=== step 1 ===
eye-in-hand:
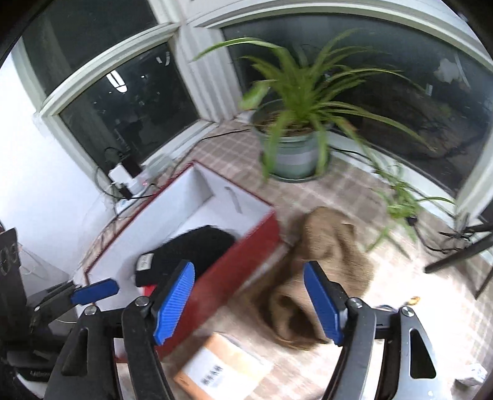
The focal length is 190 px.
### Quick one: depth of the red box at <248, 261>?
Around 247mm.

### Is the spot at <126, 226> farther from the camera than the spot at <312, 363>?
yep

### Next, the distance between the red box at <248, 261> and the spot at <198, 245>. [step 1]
Around 86mm, point to point.

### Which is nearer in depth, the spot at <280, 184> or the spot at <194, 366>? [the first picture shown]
That's the spot at <194, 366>.

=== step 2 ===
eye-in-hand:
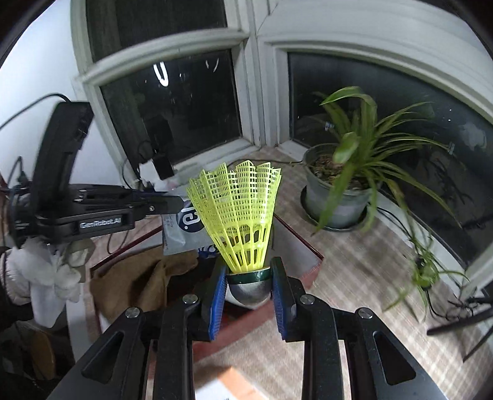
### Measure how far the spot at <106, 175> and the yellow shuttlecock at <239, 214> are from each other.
approx 427mm

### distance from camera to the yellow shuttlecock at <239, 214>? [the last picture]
Looks like 113mm.

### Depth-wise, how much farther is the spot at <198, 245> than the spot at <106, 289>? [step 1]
The spot at <198, 245> is 144mm farther back.

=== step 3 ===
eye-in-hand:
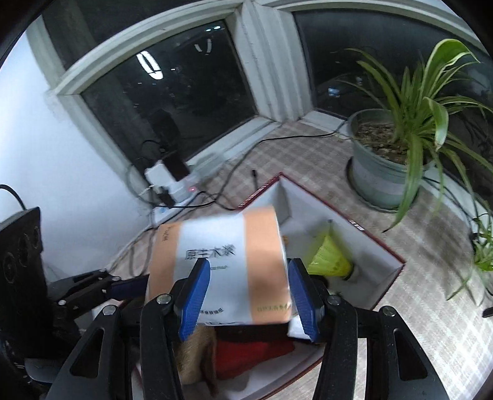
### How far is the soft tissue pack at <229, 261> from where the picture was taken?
Estimated at 125mm.

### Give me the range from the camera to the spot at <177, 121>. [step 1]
558mm.

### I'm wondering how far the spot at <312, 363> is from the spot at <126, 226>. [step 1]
~364mm

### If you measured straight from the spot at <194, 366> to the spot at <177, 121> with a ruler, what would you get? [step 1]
The distance is about 626mm.

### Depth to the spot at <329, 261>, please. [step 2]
Around 310mm.

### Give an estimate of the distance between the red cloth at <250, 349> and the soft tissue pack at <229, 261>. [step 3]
My estimate is 127mm.

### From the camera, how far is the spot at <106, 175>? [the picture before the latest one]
373mm or so.

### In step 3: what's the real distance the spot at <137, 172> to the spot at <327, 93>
Estimated: 494mm.

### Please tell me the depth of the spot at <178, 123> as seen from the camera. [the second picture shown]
Roughly 486mm from the viewpoint.

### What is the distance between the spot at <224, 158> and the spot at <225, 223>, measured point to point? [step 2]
Looks like 486mm.

